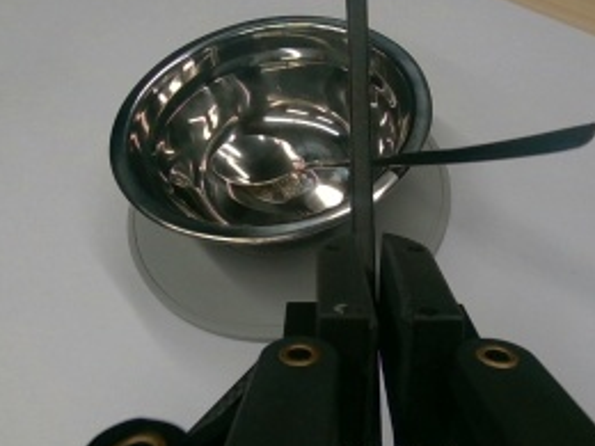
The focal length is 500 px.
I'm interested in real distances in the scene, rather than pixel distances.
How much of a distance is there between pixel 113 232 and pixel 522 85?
0.237 meters

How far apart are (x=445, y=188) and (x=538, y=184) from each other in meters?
0.046

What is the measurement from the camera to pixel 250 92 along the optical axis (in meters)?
0.261

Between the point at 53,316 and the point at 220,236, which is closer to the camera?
the point at 220,236

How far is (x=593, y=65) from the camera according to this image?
0.280m

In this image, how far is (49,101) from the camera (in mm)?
325

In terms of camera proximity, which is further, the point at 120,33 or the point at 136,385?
the point at 120,33

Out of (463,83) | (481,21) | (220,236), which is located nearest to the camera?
(220,236)

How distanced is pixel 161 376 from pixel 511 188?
182mm

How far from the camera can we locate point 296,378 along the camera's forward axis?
64 millimetres

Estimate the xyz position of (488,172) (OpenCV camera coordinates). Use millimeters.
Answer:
(96, -25, 245)

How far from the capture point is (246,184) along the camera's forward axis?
24.7cm

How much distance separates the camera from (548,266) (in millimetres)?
211

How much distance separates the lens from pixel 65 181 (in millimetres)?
281

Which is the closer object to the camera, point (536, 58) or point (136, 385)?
point (136, 385)

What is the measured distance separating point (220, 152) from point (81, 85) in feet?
0.452

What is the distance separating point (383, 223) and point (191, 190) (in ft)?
0.299

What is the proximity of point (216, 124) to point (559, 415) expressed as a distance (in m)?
0.226

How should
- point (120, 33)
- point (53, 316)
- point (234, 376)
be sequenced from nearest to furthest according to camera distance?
point (234, 376)
point (53, 316)
point (120, 33)

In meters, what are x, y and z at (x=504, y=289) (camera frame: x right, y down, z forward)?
(0.088, 0.028, 0.207)

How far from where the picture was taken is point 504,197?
0.234 m

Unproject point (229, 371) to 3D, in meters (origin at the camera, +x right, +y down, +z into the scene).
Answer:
(-0.027, 0.061, 0.203)

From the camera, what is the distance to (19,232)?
0.264 metres
